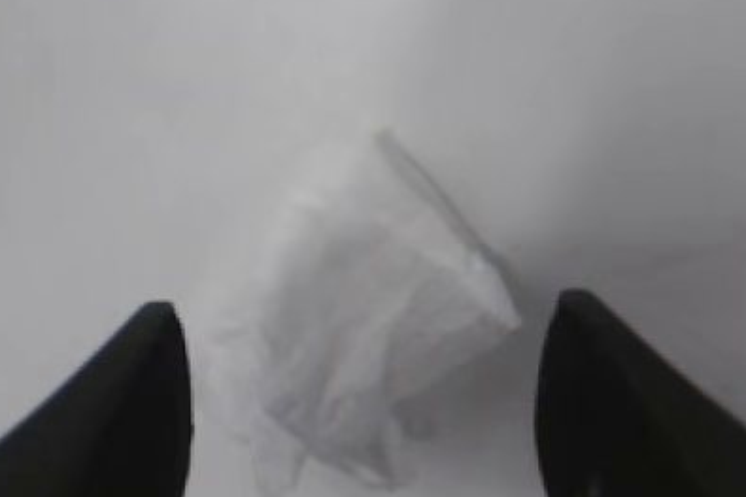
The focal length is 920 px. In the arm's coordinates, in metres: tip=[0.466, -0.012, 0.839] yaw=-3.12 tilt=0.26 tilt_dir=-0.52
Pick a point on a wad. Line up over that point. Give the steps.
Wad: at (361, 316)
Spot straight below the gripper: (427, 225)
Error right in the image ~ -0.012 m
Error up in the image ~ -0.020 m
Image right, in the arm's axes = (cos(yaw), sin(yaw)) = (cos(-3.12), sin(-3.12)) = (-1.000, -0.022)
Image up, in the arm's axes = (-sin(yaw), cos(yaw)) = (0.022, -1.000)
Move = error right * image right + error up * image up = -0.012 * (-1.000, -0.022) + (-0.020) * (0.022, -1.000) = (0.012, 0.020) m
Goal = tip + move = (0.466, -0.012) + (0.012, 0.020) = (0.478, 0.008) m
Length of the move = sqrt(0.012**2 + 0.020**2) = 0.023 m
Already lined up (within 0.02 m)? 0.023 >= 0.02, so no
